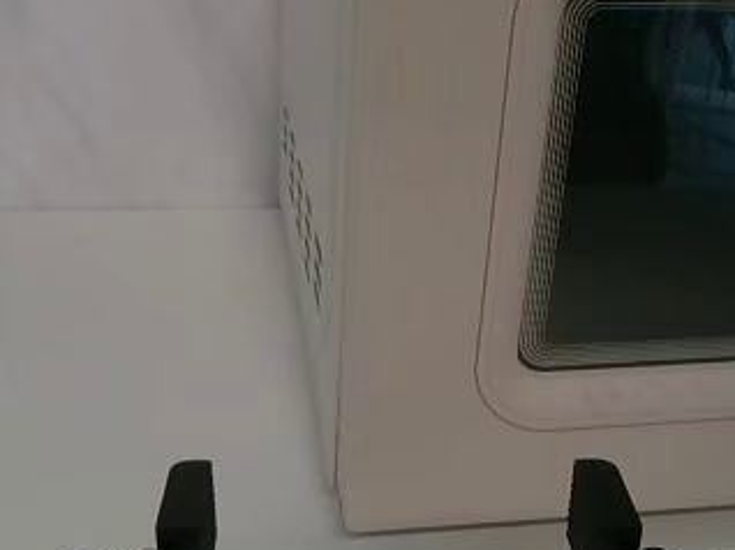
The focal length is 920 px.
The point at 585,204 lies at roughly 269 mm from the camera.
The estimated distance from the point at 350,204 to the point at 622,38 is 87 mm.
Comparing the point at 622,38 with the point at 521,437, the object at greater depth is the point at 521,437.
